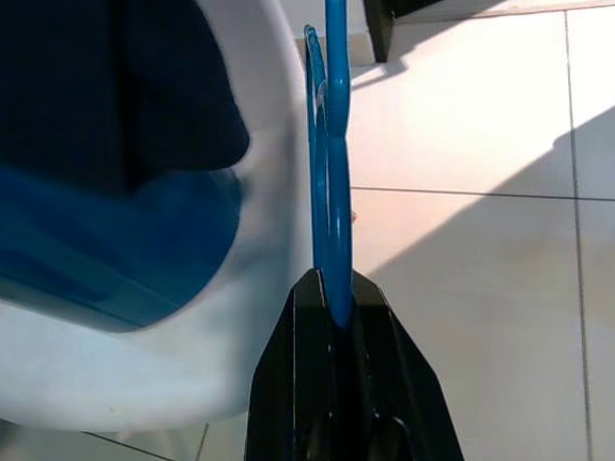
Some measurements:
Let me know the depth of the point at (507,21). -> roughly 40.3 in
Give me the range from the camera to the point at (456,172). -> roughly 34.6 in
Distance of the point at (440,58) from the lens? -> roughly 40.5 in
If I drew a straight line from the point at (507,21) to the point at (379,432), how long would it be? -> roughly 46.4 in
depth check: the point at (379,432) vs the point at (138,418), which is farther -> the point at (138,418)
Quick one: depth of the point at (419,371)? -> roughly 2.9 in
